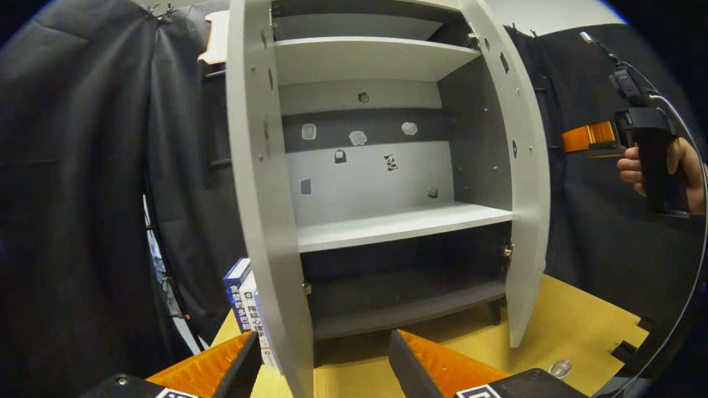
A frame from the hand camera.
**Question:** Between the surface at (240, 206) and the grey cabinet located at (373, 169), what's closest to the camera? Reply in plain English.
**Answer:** The nearer to the camera, of the surface at (240, 206) and the grey cabinet located at (373, 169), is the surface at (240, 206).

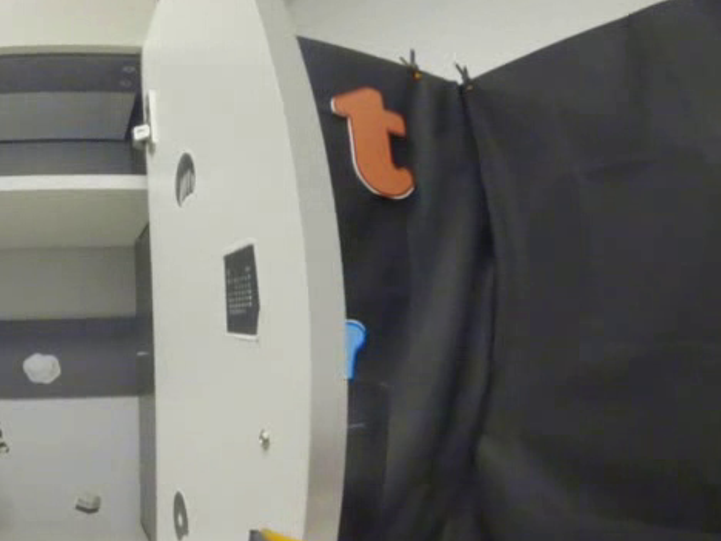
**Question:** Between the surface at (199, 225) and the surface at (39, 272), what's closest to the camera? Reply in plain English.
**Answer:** The nearer to the camera, of the surface at (199, 225) and the surface at (39, 272), is the surface at (199, 225).

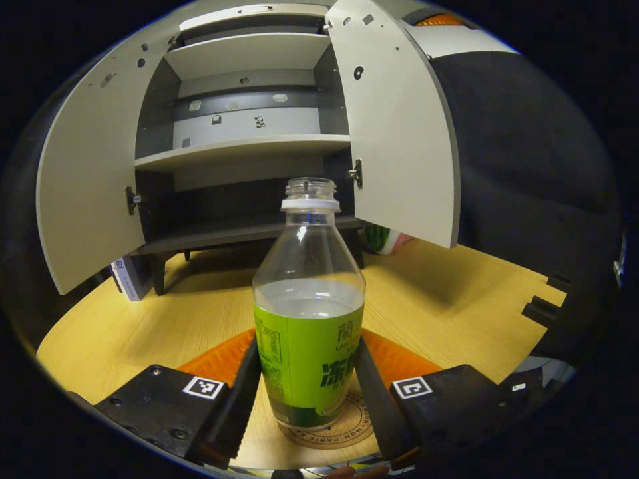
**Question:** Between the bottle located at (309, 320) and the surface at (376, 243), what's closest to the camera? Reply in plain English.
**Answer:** The nearer to the camera, of the bottle located at (309, 320) and the surface at (376, 243), is the bottle located at (309, 320).

